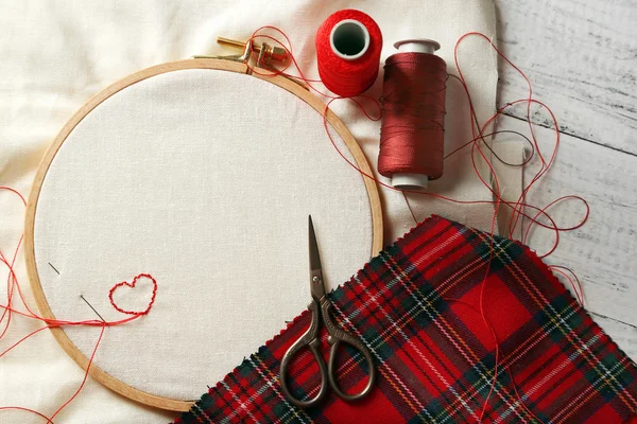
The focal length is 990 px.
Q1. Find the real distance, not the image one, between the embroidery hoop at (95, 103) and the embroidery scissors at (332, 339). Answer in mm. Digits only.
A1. 175

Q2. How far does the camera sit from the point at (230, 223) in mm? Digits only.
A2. 515

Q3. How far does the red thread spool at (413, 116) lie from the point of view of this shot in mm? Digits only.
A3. 518

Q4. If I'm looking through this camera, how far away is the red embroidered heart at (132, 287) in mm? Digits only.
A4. 507

